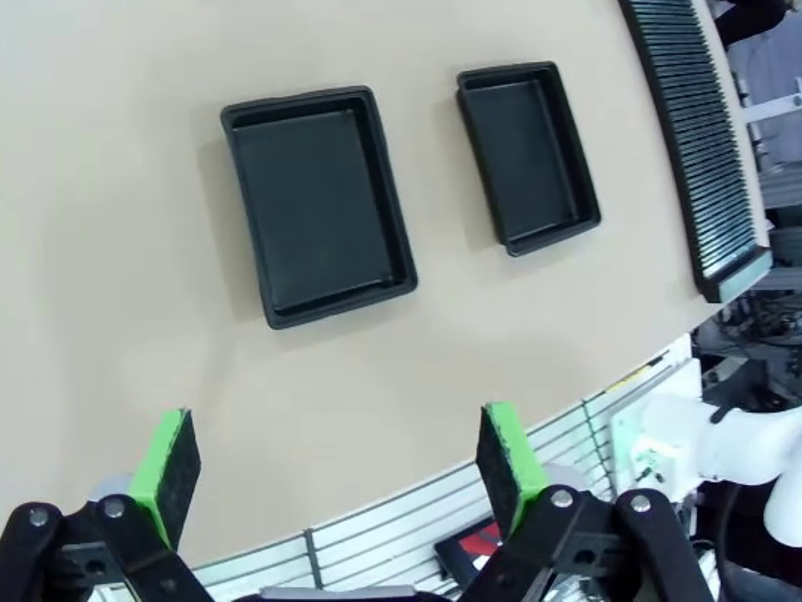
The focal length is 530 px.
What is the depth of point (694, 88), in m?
0.628
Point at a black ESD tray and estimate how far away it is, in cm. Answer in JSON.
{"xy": [309, 151], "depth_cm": 47.5}
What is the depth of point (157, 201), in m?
0.434
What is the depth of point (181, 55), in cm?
44.3
